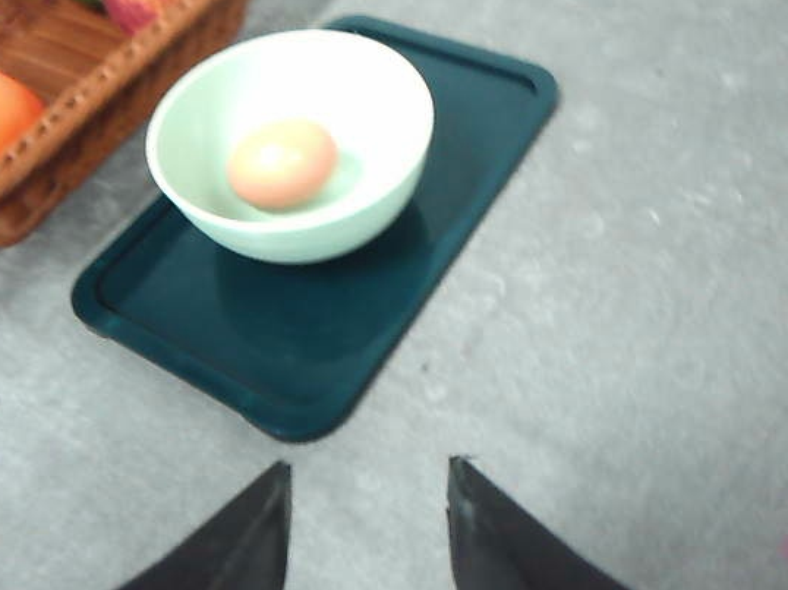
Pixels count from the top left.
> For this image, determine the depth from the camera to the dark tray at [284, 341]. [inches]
12.5 inches
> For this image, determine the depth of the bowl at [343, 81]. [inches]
13.8 inches
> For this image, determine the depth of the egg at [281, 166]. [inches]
12.9 inches
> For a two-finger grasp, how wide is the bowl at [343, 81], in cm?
13.0 centimetres
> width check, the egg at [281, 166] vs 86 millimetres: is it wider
No
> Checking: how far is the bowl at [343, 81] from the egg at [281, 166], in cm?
6.2 centimetres
